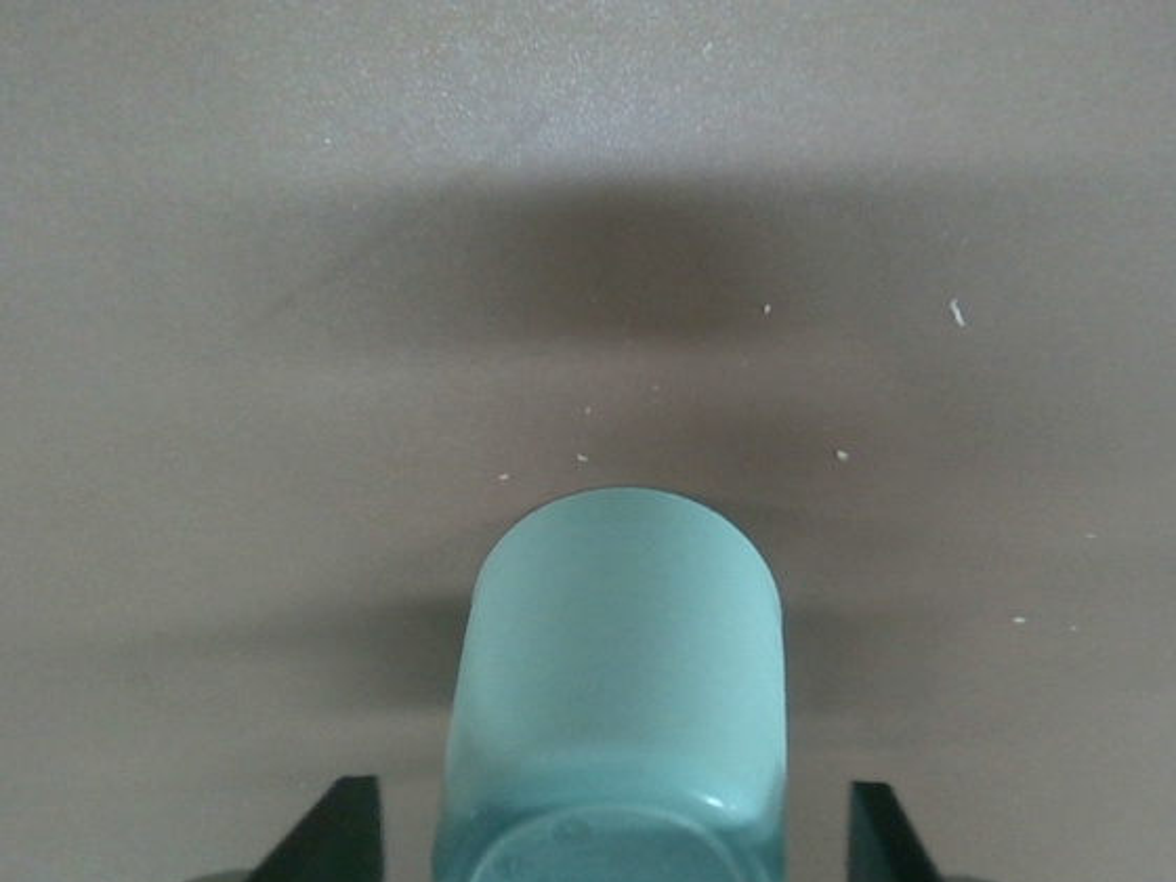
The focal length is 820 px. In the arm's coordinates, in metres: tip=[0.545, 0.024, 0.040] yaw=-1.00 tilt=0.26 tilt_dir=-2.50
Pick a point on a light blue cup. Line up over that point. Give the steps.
Light blue cup: at (610, 845)
Spot straight below the gripper: (623, 803)
Offset right in the picture ≈ 0.000 m
Offset up in the picture ≈ 0.026 m (as if seen from straight overhead; perspective puts the point's pixel below the landing spot)
Picture right, in the arm's axes = (cos(yaw), sin(yaw)) = (cos(-1.00), sin(-1.00)) = (0.540, -0.841)
Picture up, in the arm's axes = (-sin(yaw), cos(yaw)) = (0.841, 0.540)
Move = offset right × picture right + offset up × picture up = 0.000 × (0.540, -0.841) + 0.026 × (0.841, 0.540) = (0.022, 0.014) m
Goal = tip + move = (0.545, 0.024) + (0.022, 0.014) = (0.567, 0.038) m
Length of the move = √(0.022² + 0.014²) = 0.026 m
Lined up before moving (within 0.02 m)? 0.026 ≥ 0.02, so no
